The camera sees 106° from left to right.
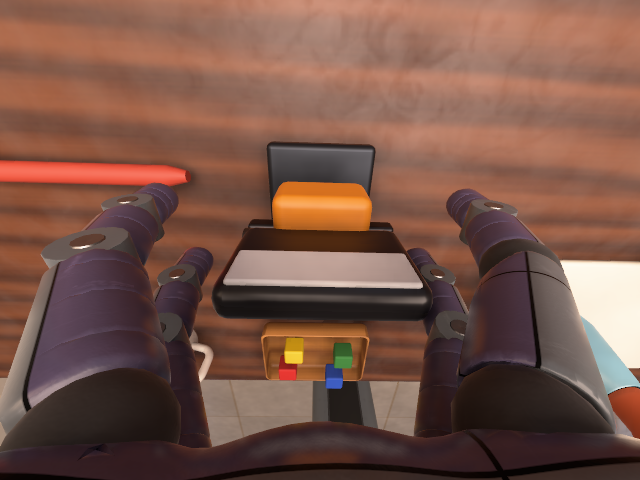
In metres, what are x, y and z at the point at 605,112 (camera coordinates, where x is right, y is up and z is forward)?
(0.283, 0.127, 0.242)

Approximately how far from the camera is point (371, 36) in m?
0.212

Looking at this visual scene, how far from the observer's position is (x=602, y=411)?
0.040 meters

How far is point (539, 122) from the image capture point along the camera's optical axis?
246mm

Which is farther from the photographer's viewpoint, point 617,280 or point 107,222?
point 617,280

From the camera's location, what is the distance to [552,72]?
0.740ft

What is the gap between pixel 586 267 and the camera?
319mm

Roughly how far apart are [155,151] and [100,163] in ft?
0.181

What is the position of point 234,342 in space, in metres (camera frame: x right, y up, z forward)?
(-0.141, -0.169, 0.401)

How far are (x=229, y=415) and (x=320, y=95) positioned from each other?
2415 mm

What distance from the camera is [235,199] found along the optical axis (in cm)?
28.2

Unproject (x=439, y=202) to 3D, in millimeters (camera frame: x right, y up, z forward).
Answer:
(140, 44, 286)

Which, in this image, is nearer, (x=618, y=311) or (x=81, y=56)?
(x=81, y=56)

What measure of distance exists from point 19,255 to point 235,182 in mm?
310

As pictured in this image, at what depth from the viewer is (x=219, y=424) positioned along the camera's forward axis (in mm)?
2014

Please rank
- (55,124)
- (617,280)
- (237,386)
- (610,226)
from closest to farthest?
1. (55,124)
2. (610,226)
3. (617,280)
4. (237,386)

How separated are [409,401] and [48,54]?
2.363 meters

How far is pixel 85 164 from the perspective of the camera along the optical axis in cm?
24.8

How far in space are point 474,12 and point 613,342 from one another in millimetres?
528

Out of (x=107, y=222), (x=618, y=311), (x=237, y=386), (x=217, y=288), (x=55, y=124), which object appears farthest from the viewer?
(x=237, y=386)

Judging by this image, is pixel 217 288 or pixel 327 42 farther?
pixel 327 42

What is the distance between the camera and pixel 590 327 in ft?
0.781

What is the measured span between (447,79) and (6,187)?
480mm
